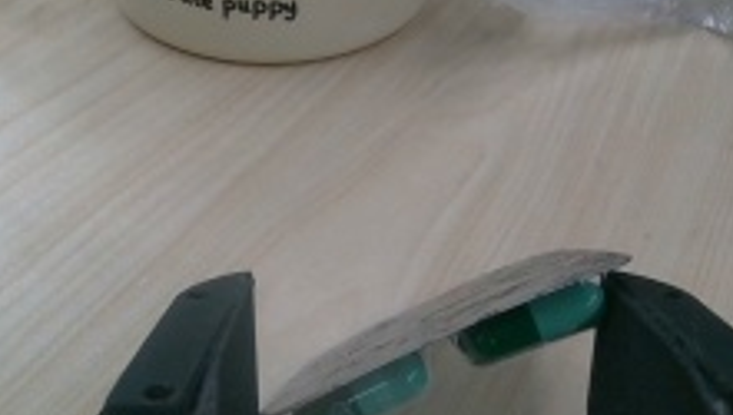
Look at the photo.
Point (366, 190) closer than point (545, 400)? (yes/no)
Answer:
No.
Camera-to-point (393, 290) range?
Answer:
19.5 cm.
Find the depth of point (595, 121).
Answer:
25.2 cm.
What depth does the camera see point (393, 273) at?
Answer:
19.9 cm.
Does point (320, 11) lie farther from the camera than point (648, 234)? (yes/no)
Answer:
Yes.
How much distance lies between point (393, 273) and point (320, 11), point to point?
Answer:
10.2 cm.
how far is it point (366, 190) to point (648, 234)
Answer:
8.5 cm.
